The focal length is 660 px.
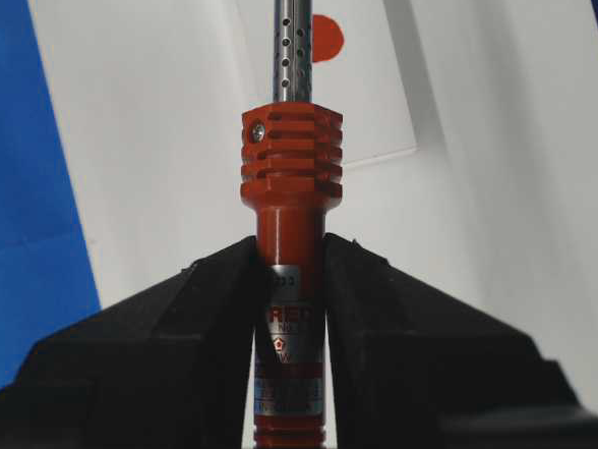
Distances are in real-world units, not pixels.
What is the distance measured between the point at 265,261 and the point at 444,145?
0.448 feet

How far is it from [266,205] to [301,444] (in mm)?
53

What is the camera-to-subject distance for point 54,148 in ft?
0.920

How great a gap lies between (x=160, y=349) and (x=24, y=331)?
0.221 metres

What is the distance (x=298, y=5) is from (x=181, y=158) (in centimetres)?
12.3

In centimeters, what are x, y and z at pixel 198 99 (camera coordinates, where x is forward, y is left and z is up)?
(27.0, 4.1, 5.1)

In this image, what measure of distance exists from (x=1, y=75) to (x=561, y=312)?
0.250m

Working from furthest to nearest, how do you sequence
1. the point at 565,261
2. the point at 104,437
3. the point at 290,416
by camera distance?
1. the point at 565,261
2. the point at 290,416
3. the point at 104,437

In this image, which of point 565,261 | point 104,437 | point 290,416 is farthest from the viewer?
point 565,261

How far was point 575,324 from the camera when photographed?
0.256m

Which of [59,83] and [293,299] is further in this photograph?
[59,83]

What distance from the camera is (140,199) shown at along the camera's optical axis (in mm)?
269

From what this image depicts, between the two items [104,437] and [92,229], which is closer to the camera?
[104,437]

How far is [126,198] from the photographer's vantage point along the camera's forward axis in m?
0.269

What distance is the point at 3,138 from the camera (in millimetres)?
281

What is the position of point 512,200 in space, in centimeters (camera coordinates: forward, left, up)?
(26.0, -8.4, 1.0)

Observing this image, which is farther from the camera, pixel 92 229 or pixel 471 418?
pixel 92 229

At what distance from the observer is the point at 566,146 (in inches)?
10.26

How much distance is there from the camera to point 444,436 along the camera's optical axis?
0.067 m

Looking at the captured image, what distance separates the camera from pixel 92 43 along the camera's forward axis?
27.4 centimetres

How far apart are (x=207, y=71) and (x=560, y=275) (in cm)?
16.2

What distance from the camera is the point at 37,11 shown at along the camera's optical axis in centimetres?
27.7

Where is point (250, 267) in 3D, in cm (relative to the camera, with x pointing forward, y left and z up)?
(14.1, 1.0, -0.9)
